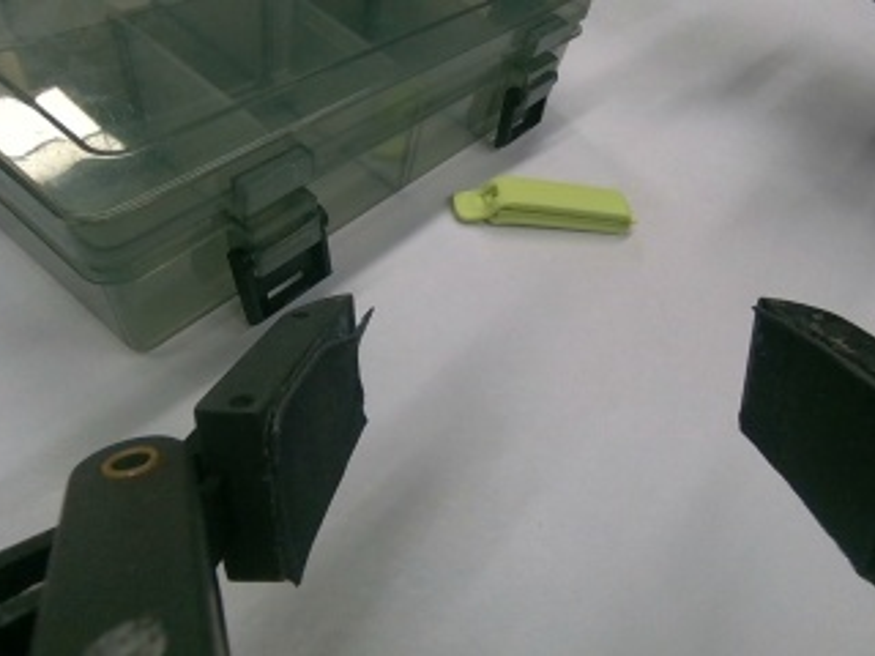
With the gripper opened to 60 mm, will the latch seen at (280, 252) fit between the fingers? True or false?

true

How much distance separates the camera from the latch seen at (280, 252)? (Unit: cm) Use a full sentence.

From the lens, the latch seen at (280, 252) is about 14.5 cm away.

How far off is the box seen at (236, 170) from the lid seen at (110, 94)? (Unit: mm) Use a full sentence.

The estimated distance from the box seen at (236, 170) to the lid seen at (110, 94) is 68 mm.

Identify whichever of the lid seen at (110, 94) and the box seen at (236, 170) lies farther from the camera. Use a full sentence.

Out of the lid seen at (110, 94) and the box seen at (236, 170), the one further from the camera is the lid.

